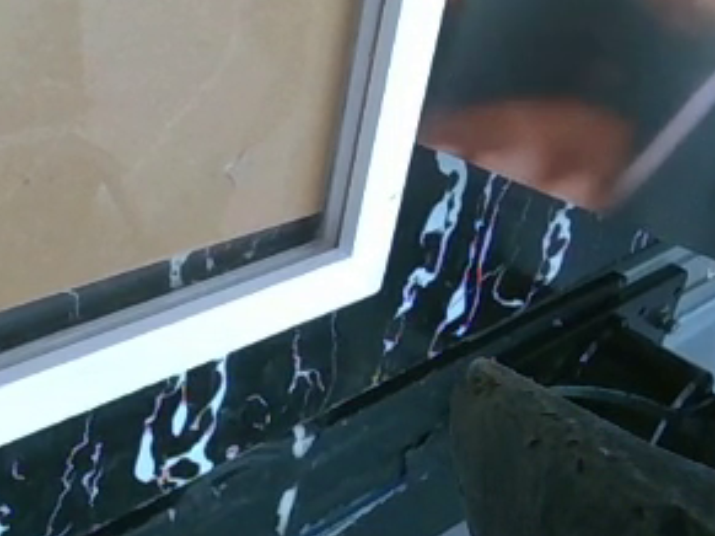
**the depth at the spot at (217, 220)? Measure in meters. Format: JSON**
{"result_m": 0.338}

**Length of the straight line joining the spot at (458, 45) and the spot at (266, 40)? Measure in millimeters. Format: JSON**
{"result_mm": 89}

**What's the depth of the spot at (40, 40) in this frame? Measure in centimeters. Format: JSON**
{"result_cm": 25.3}

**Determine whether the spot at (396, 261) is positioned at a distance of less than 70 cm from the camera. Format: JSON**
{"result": true}

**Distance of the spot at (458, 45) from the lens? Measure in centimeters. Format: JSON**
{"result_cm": 38.1}

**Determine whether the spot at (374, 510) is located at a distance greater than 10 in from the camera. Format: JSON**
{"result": true}

